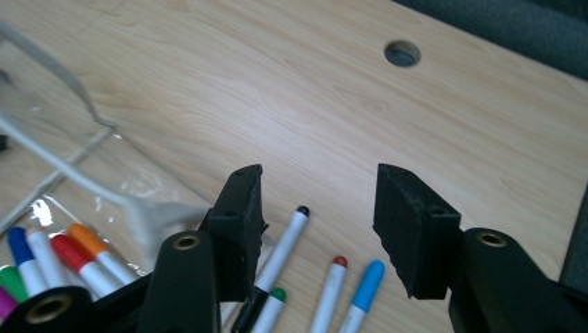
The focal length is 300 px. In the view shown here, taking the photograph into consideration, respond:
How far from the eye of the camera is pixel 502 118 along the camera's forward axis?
366 millimetres

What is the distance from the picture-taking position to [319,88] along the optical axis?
0.383 m

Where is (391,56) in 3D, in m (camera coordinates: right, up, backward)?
(0.133, 0.149, -0.406)

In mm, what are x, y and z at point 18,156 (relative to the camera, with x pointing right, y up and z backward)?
(-315, 12, -343)

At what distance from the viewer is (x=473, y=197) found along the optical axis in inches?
12.80

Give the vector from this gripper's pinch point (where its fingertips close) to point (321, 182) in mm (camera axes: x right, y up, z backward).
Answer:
(21, -11, -219)

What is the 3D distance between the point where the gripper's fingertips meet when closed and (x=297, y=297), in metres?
0.208

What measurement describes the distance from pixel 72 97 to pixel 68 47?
0.290 ft

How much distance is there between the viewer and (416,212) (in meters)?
0.074

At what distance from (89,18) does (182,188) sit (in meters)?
0.311

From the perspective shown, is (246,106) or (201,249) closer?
(201,249)

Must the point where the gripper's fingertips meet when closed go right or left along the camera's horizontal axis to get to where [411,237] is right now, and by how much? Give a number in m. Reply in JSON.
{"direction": "right", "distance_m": 0.022}

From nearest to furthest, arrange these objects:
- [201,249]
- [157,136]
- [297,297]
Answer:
[201,249], [297,297], [157,136]

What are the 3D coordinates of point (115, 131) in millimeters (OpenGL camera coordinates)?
(-211, 42, -356)

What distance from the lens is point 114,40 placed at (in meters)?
0.413

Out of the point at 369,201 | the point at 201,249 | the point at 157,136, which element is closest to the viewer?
the point at 201,249

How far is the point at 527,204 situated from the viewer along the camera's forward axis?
322 mm

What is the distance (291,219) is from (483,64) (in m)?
0.332

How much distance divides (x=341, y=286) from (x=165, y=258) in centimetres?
24.4

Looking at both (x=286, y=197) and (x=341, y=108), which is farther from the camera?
(x=341, y=108)

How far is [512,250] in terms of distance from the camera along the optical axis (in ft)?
0.212

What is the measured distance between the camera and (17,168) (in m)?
0.336

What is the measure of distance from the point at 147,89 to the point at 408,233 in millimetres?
388

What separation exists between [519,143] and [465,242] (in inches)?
14.38

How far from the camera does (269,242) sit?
29.7cm

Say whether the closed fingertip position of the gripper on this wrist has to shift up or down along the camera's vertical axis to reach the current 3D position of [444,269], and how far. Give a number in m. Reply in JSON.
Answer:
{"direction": "down", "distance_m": 0.019}

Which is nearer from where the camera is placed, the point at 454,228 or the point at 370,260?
the point at 454,228
